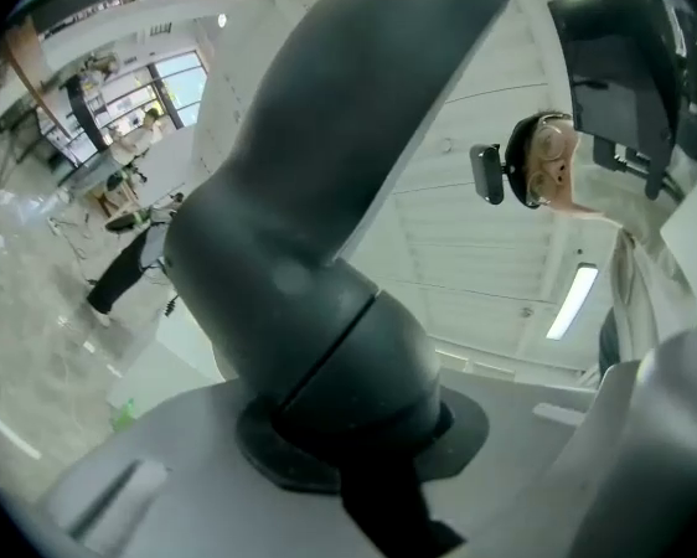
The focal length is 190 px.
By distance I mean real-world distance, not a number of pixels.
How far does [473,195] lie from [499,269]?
857mm

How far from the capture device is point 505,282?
1673 mm

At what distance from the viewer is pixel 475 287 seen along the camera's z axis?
2002 mm

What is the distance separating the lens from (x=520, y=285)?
1562 mm

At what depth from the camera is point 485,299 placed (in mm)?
2000

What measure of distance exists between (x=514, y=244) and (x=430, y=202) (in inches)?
36.10

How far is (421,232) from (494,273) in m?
0.946

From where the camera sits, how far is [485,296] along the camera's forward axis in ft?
6.500

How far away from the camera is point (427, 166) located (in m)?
1.493

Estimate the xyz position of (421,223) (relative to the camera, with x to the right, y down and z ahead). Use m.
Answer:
(0.817, -0.620, 1.964)

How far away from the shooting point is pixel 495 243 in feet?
4.971

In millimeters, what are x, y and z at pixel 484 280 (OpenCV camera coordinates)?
(1561, 38, 1865)

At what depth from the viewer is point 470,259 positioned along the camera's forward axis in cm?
182.6

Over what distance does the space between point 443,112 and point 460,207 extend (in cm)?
86.7

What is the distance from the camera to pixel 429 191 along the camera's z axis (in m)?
1.647

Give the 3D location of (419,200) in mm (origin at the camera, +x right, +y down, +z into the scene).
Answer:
(749, -827, 1789)
